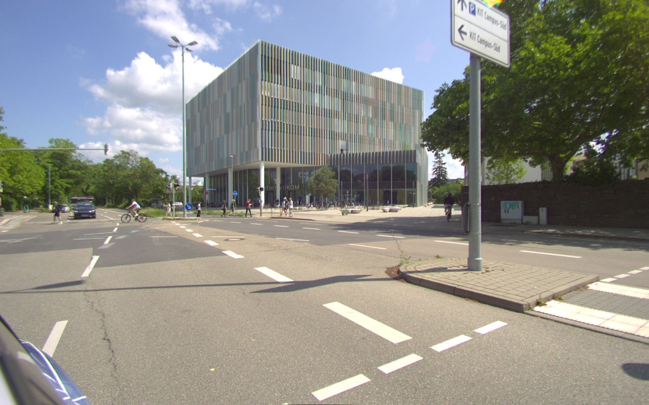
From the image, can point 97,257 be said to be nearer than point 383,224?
Yes

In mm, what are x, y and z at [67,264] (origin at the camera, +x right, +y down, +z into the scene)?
(-6387, 1552, 8538)

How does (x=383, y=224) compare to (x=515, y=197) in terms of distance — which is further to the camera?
(x=383, y=224)

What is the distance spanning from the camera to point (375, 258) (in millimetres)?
8230

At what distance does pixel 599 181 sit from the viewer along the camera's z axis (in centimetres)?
1716

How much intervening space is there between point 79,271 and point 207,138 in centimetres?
7515

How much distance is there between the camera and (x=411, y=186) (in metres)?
60.2

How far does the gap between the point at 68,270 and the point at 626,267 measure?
1208 cm

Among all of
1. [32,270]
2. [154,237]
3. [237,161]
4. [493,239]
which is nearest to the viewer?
[32,270]

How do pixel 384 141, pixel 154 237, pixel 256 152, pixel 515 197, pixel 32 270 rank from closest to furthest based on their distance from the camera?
pixel 32 270 → pixel 154 237 → pixel 515 197 → pixel 256 152 → pixel 384 141

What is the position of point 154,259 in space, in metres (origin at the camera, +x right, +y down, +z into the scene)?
(-4.37, 1.50, 8.92)

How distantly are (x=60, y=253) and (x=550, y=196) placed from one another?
22789 mm

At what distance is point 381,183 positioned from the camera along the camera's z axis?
62.0 metres

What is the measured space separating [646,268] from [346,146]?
6357 cm

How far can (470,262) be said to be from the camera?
678 centimetres

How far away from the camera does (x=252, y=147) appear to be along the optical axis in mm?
58862

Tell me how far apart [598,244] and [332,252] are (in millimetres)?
9468

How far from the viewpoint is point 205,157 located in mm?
79072

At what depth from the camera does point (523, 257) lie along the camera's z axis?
8.24 meters

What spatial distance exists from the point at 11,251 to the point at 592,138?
90.1ft

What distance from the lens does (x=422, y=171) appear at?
7630 cm

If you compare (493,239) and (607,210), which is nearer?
(493,239)

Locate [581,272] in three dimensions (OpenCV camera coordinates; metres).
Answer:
(4.98, 1.31, 6.41)
